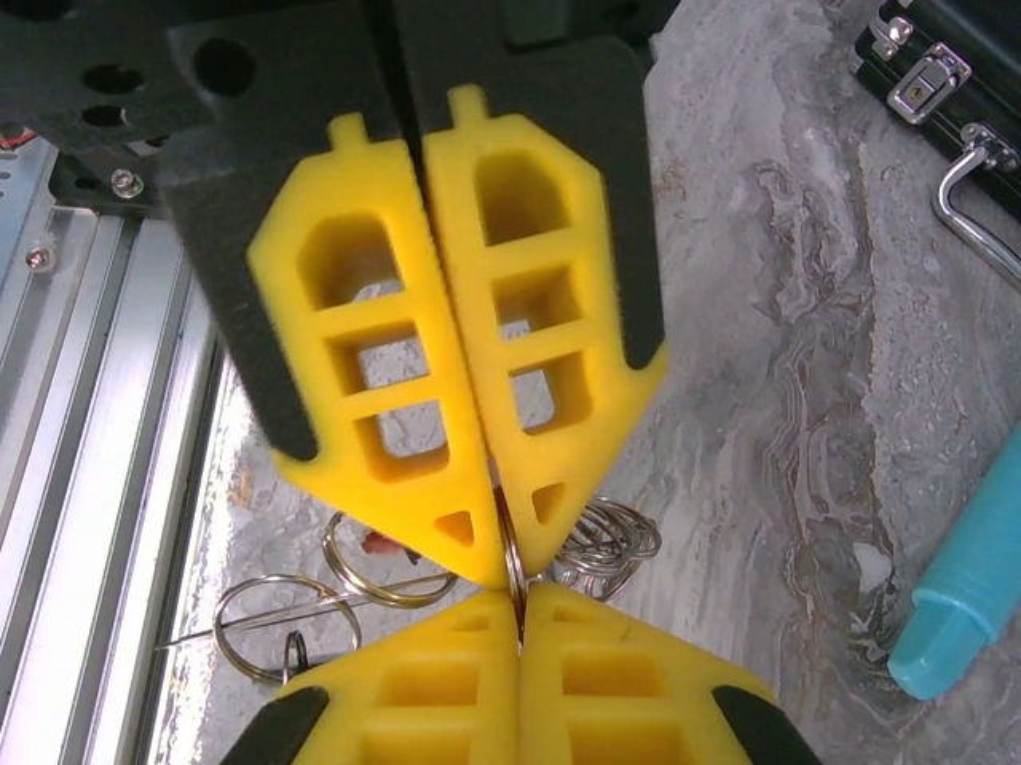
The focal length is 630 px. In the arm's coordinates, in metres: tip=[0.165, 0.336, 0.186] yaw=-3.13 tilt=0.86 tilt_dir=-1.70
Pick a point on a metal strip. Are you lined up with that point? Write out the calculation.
Metal strip: at (75, 612)
Spot straight below the gripper: (450, 638)
Error right in the picture ≈ -0.141 m
Error up in the picture ≈ 0.011 m
Picture right, in the arm's axes = (cos(yaw), sin(yaw)) = (cos(-3.13), sin(-3.13)) = (-1.000, -0.012)
Picture up, in the arm's axes = (-sin(yaw), cos(yaw)) = (0.012, -1.000)
Move = error right × picture right + error up × picture up = -0.141 × (-1.000, -0.012) + 0.011 × (0.012, -1.000) = (0.141, -0.009) m
Target = tip + move = (0.165, 0.336) + (0.141, -0.009) = (0.306, 0.327) m
Distance to move = √(0.141² + (-0.009)²) = 0.141 m
Lined up (within 0.02 m)? 0.141 ≥ 0.02, so no
